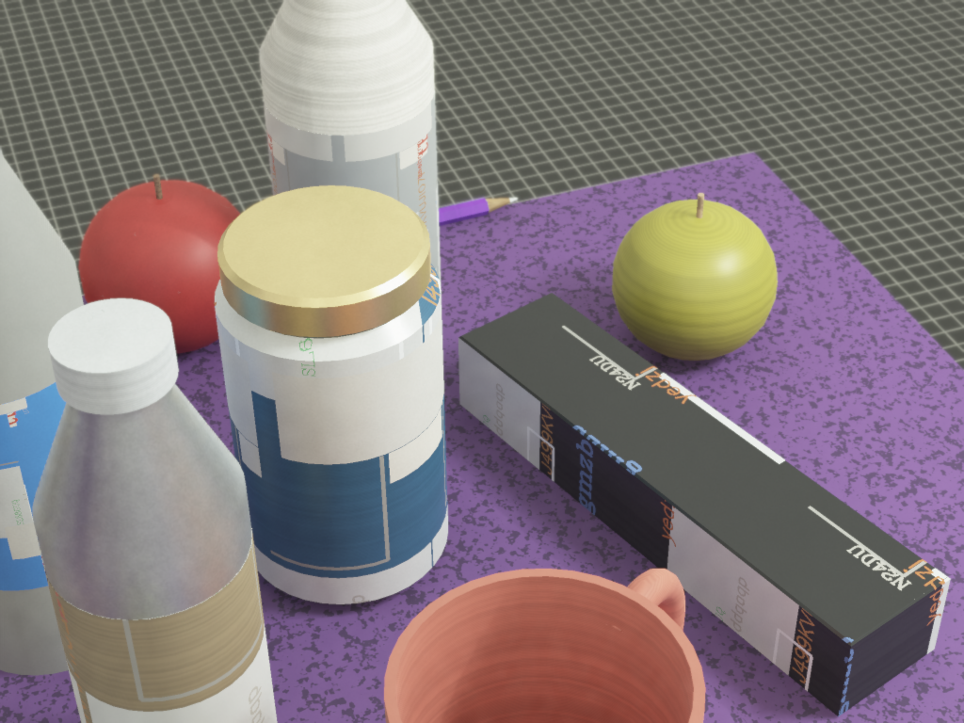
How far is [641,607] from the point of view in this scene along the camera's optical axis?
18.05 inches

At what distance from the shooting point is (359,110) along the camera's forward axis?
61.8 centimetres

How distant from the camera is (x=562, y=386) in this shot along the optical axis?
622 millimetres

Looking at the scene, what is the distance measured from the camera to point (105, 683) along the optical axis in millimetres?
456

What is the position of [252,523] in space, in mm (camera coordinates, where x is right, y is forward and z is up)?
(-78, 575, -55)

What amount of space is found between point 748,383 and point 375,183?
6.69 inches

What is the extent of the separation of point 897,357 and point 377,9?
0.254 metres

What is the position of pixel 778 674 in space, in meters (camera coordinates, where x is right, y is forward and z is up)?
(0.097, 0.558, -0.103)

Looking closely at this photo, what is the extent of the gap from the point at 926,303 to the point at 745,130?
1.315ft

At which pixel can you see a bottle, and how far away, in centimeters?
[147,534], 42.5 centimeters

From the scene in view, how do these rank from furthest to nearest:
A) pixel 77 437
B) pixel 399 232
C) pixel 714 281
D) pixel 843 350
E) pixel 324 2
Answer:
pixel 843 350, pixel 714 281, pixel 324 2, pixel 399 232, pixel 77 437

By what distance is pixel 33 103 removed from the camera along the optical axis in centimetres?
221.2

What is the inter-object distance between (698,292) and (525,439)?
8.8cm

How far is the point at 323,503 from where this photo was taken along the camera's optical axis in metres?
0.548

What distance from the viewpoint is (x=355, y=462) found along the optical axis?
538 millimetres

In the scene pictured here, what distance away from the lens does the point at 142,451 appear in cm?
41.9

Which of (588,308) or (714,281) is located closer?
(714,281)

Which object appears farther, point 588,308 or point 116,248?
point 588,308
